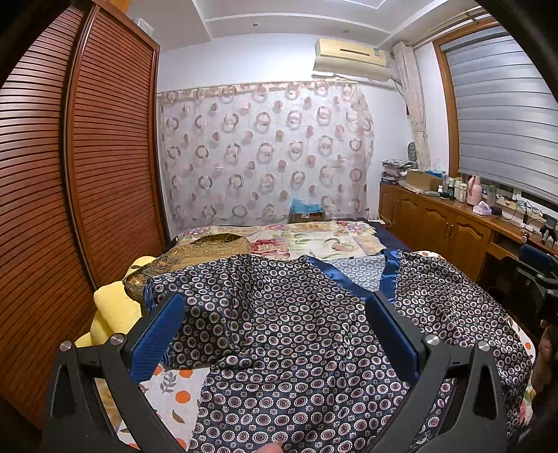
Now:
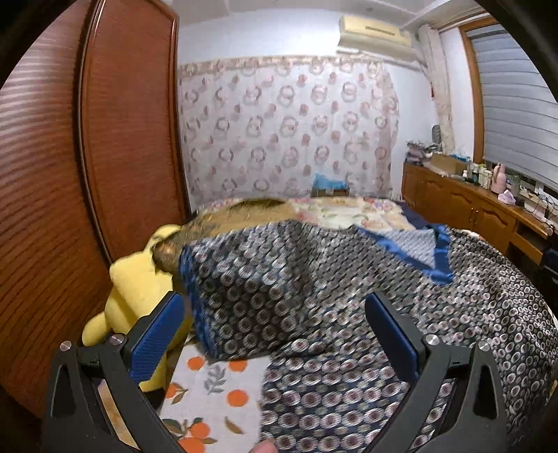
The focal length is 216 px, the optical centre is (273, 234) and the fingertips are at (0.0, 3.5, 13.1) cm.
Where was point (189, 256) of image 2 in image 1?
[150, 288]
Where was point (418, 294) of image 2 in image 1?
[350, 320]
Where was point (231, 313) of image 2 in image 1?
[182, 333]
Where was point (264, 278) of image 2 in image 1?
[206, 306]
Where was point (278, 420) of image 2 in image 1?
[209, 415]
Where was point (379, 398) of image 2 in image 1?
[289, 407]
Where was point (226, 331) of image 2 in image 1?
[178, 347]
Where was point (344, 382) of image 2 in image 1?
[262, 391]
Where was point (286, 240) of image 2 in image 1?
[232, 273]
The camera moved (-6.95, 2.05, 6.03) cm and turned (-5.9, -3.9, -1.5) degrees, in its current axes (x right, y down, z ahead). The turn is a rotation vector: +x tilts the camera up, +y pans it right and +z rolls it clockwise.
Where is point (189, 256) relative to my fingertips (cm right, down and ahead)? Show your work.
Same point in image 1: (150, 288)
Lens distortion: too large to triangulate
Depth by eye ≈ 23.6 cm
Right of the camera ≈ -9.7 cm
Down from the camera ≈ 2.6 cm
Offset = (right, down, depth) - fingertips = (-9.7, 2.6, 23.6) - (0.0, 3.5, 13.1) = (-9.7, -0.9, 10.5) cm
Would the fingertips close on that exact spot? no
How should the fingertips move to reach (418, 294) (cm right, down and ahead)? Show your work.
Same point in image 1: (350, 320)
Lens distortion: too large to triangulate
Depth by eye ≈ 25.0 cm
Right of the camera ≈ 20.8 cm
Down from the camera ≈ 8.7 cm
Offset = (right, down, depth) - fingertips = (20.8, 8.7, 25.0) - (0.0, 3.5, 13.1) = (20.8, 5.2, 11.9) cm
Would the fingertips close on that exact spot? no
